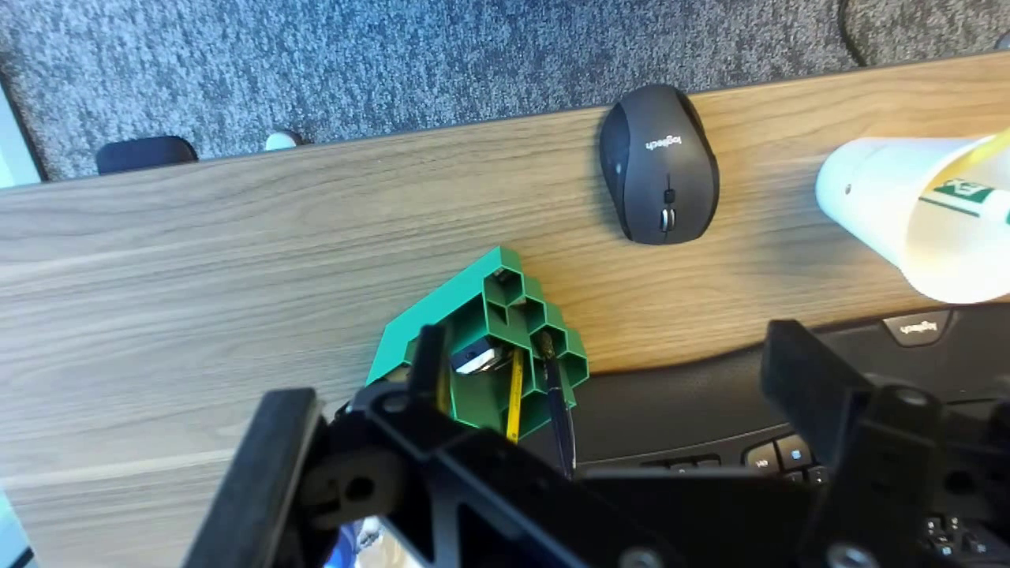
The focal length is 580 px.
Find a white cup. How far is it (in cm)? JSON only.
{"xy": [937, 233], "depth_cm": 32.8}
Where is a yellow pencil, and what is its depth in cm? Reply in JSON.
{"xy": [517, 352], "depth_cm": 39.3}
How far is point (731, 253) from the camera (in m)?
0.41
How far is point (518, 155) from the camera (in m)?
0.39
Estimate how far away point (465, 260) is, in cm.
41.2
